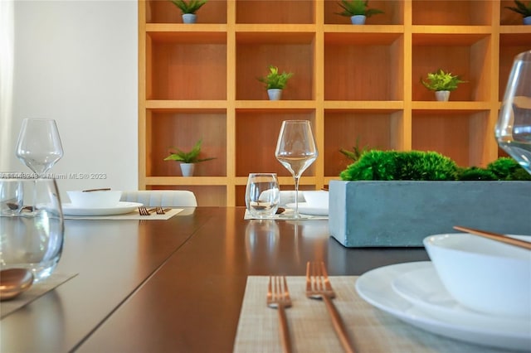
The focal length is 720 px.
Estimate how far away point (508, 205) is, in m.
1.160
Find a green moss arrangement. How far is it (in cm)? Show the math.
Pixel: (401, 166)
Edge pixels: (341, 172), (456, 166)
Span in the image = sqrt((456 - 341)**2 + (172 - 166)**2) = 115 px
Real span ~ 19.2 cm
Depth = focal length * real span / span in the image = 720 * 19.2 / 115 = 120.2 cm
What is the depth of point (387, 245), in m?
1.168
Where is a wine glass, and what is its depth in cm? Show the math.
Pixel: (296, 150)
Edge pixels: (295, 120), (297, 217)
Span in the image = sqrt((297 - 295)**2 + (217 - 120)**2) = 97 px
Real span ~ 21.7 cm
Depth = focal length * real span / span in the image = 720 * 21.7 / 97 = 161.1 cm
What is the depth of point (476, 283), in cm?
78.7
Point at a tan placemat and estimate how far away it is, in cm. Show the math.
Pixel: (129, 215)
Edge pixels: (65, 218), (183, 209)
Span in the image = sqrt((183 - 65)**2 + (218 - 209)**2) = 118 px
Real span ~ 27.0 cm
Depth = focal length * real span / span in the image = 720 * 27.0 / 118 = 164.7 cm
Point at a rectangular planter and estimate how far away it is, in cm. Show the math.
Pixel: (423, 210)
Edge pixels: (328, 215), (529, 205)
Span in the image = sqrt((529 - 328)**2 + (215 - 205)**2) = 201 px
Real span ~ 32.5 cm
Depth = focal length * real span / span in the image = 720 * 32.5 / 201 = 116.4 cm
